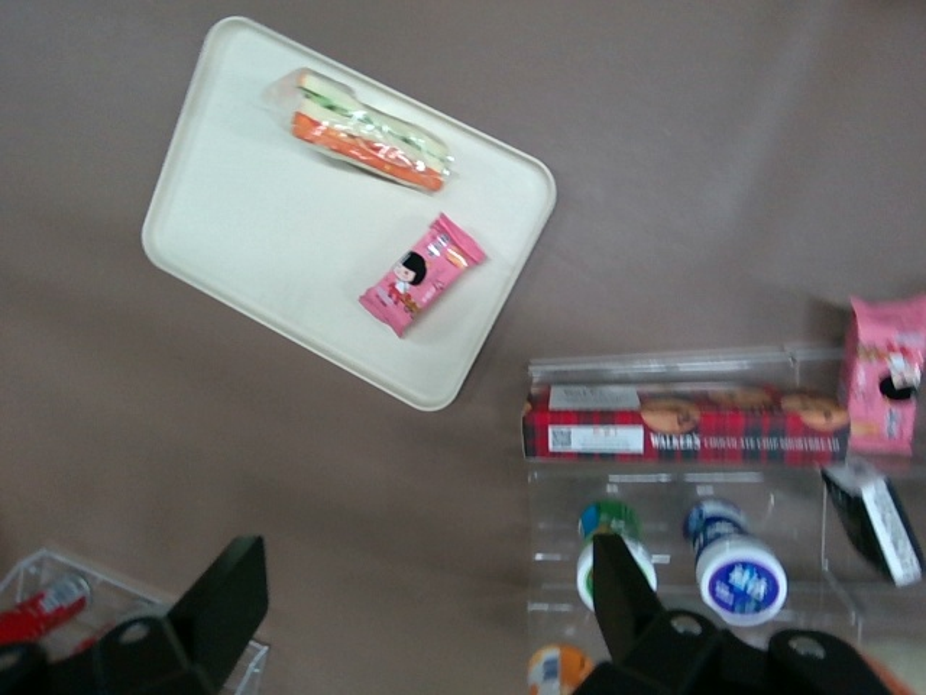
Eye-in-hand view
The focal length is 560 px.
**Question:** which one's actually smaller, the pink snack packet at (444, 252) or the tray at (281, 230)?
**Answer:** The pink snack packet

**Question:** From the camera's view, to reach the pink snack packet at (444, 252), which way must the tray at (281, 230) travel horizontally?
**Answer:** Right

